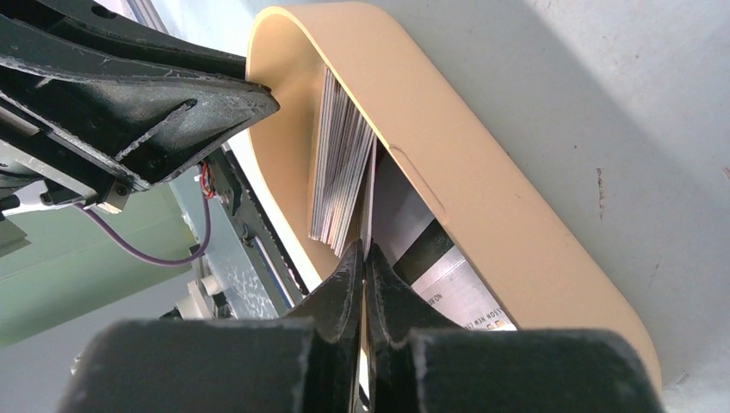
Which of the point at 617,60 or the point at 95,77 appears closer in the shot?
the point at 617,60

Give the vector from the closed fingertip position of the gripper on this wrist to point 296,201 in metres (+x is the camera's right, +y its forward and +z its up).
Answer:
(-0.036, 0.045, 0.019)

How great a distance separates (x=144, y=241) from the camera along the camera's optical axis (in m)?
1.627

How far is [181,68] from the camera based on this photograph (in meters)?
0.158

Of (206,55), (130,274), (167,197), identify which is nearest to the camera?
(206,55)

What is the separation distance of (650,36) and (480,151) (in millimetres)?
47

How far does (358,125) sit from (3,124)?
14.7 cm

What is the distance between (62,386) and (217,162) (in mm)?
1971

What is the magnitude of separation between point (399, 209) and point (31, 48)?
0.153 meters

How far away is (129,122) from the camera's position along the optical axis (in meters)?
0.170

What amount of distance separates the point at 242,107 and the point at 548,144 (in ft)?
0.416

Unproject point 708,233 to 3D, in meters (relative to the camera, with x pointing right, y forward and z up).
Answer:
(0.080, 0.087, -0.006)

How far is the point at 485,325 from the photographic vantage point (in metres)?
0.146

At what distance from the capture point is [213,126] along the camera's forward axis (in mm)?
175

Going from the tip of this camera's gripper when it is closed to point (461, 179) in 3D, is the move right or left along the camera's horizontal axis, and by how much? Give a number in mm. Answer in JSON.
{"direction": "right", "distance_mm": 28}

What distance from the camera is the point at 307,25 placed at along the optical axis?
0.382 feet

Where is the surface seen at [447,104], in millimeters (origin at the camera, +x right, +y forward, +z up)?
(25, 118, 32)

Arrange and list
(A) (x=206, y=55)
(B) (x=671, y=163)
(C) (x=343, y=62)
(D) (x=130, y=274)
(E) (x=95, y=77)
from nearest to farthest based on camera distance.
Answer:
(B) (x=671, y=163) → (C) (x=343, y=62) → (E) (x=95, y=77) → (A) (x=206, y=55) → (D) (x=130, y=274)

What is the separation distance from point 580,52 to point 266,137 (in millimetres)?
144

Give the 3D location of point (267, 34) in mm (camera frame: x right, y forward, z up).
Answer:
(-39, 142, 66)

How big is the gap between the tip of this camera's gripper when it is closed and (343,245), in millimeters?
26

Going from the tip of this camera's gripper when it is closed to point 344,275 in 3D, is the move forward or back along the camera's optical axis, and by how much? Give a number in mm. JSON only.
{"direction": "back", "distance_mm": 44}

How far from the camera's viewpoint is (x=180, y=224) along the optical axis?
1.679 meters

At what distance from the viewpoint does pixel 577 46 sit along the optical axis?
0.094m

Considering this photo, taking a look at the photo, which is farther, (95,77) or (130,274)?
(130,274)

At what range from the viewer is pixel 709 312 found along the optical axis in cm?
9.2
